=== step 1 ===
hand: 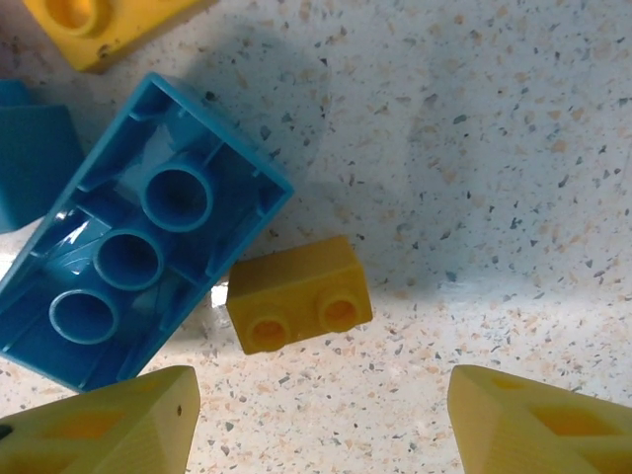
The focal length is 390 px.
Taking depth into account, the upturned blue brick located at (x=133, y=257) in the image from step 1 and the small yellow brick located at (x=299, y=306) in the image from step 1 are 3.7 centimeters apart.
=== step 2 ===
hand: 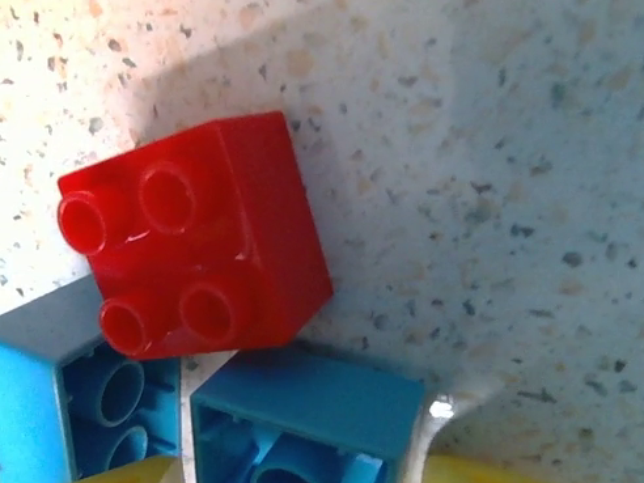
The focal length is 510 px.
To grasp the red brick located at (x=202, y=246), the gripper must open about 3.5 centimeters.
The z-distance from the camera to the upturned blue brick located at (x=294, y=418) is 6.8 centimeters.
